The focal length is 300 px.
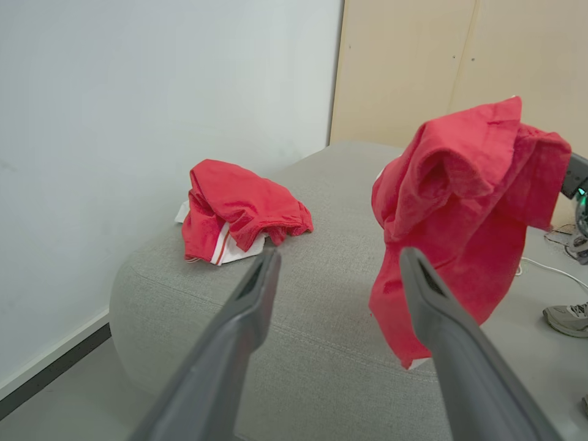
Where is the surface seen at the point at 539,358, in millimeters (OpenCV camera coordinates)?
(651, 367, 690)

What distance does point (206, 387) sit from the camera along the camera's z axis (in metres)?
0.063

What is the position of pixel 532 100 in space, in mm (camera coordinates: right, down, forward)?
(975, -498, 1112)

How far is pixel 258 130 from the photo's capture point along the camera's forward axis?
1088 mm

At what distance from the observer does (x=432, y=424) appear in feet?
1.003

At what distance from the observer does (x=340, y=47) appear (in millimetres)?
1379

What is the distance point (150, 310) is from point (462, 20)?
1442 millimetres

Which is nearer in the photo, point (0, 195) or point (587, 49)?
point (0, 195)

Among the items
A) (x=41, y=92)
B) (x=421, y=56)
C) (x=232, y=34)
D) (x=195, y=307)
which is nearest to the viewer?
(x=195, y=307)

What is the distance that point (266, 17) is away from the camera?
957mm

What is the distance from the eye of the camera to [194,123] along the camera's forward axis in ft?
2.710

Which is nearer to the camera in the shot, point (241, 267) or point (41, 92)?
point (241, 267)

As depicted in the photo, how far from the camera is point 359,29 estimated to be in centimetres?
130.8

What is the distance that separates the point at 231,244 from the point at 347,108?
1.223m

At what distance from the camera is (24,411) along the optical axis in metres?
0.581

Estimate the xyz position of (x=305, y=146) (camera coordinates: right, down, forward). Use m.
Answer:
(0.057, -0.352, 1.447)

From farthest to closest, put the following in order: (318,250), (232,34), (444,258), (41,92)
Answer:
(232,34) → (41,92) → (318,250) → (444,258)

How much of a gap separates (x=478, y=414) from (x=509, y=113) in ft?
0.649

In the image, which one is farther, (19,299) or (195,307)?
(19,299)

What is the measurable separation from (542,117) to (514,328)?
0.907 m

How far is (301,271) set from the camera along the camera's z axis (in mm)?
428

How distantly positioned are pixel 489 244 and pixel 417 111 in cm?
131.2

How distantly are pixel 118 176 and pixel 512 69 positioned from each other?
1411 mm
